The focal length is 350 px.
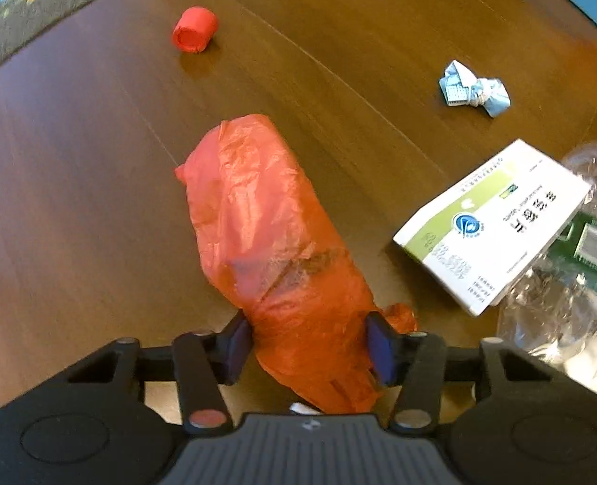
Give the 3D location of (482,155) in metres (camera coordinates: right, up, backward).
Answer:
(0.144, 0.068, -0.243)

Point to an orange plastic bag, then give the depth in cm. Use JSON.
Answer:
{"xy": [264, 226], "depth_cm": 12.6}

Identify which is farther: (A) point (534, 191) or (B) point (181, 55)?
(B) point (181, 55)

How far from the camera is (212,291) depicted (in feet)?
0.657

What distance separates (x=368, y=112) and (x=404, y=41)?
0.105m

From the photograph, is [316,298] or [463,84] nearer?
[316,298]

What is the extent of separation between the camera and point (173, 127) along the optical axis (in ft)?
0.764

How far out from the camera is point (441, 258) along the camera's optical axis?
0.184 metres

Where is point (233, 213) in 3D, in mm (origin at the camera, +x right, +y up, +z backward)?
(-24, 11, -129)

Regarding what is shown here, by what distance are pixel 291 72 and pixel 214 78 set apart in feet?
0.198

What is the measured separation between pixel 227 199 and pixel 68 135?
198mm

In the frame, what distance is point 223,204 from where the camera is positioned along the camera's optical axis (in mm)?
132

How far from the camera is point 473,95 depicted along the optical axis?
0.242m

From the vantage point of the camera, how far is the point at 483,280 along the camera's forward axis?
171mm

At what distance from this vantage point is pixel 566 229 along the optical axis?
0.189 m

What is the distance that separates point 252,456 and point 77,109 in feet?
0.964

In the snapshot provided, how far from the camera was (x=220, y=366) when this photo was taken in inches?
3.84

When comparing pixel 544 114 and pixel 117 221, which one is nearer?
pixel 117 221
